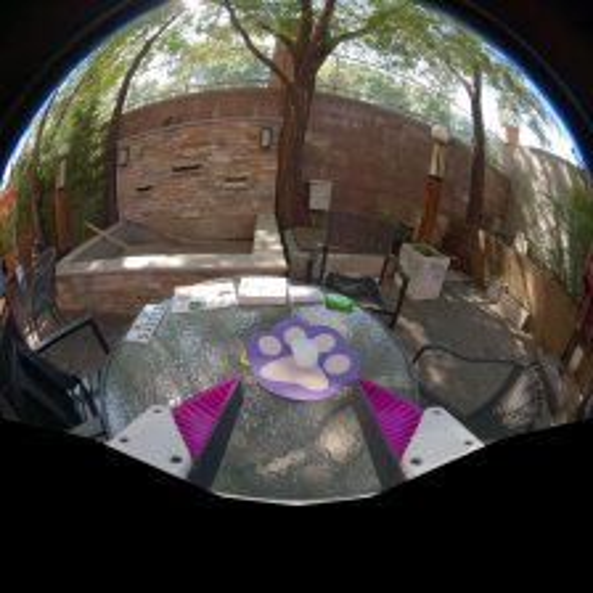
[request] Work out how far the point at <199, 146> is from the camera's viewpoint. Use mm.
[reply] Around 2484mm
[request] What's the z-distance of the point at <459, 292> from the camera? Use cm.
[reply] Around 261.2cm
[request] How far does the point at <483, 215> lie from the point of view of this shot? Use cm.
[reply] Around 287.6cm
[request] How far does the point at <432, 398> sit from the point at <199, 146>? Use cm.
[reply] Around 356.5cm
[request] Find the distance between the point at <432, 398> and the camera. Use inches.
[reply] Around 30.9in
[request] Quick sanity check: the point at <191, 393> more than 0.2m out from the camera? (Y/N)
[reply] Y
